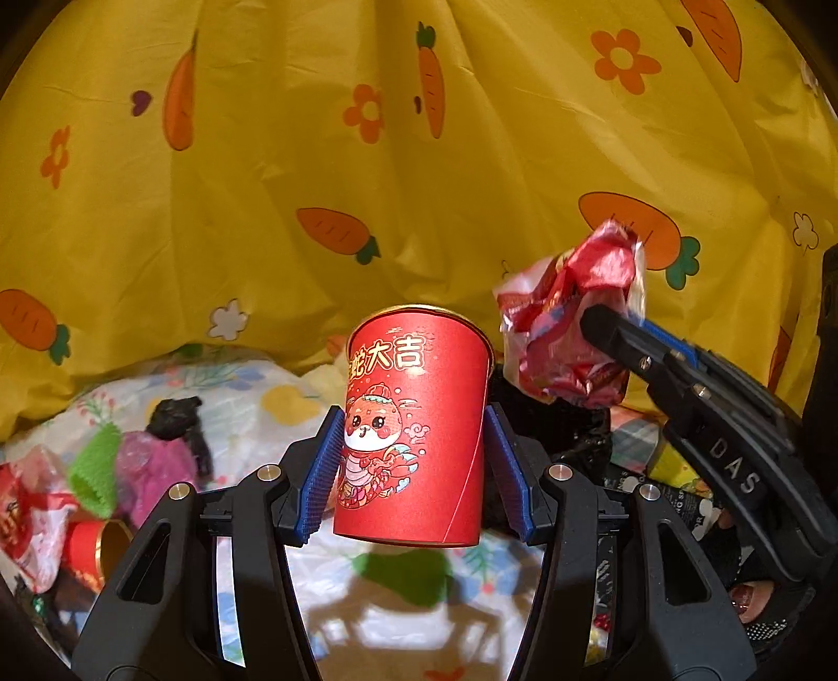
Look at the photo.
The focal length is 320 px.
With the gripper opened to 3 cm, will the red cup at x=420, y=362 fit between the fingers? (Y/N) N
